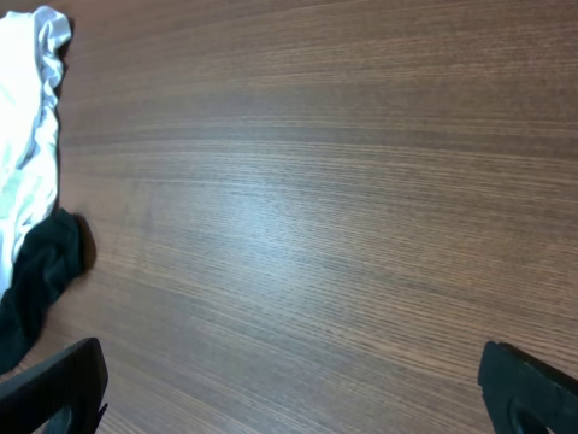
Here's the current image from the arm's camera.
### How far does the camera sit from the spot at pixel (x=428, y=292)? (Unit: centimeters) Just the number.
25.9

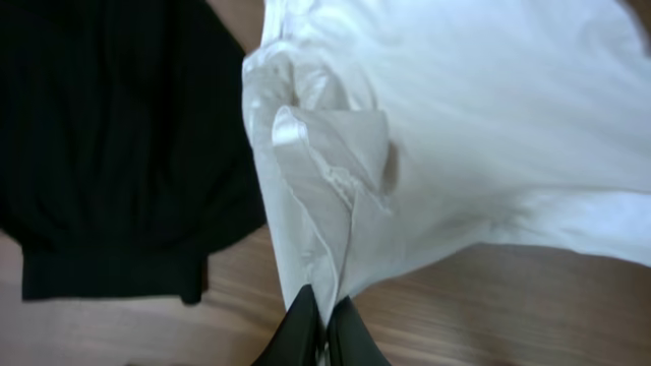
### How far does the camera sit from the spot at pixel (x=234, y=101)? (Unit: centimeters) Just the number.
37.8

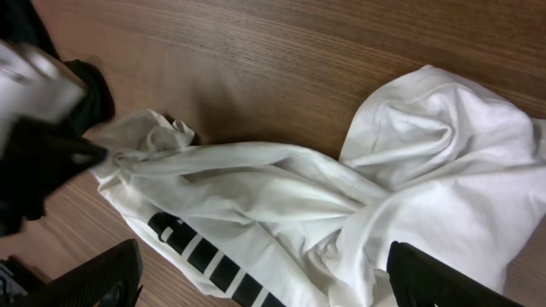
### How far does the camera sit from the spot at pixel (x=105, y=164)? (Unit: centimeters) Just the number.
28.5

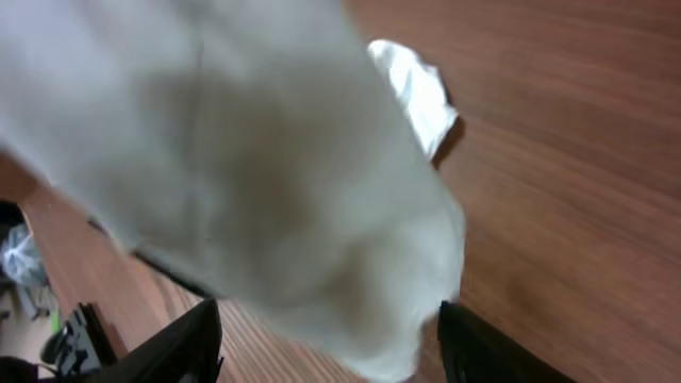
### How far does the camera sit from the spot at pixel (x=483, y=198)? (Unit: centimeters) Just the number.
32.6

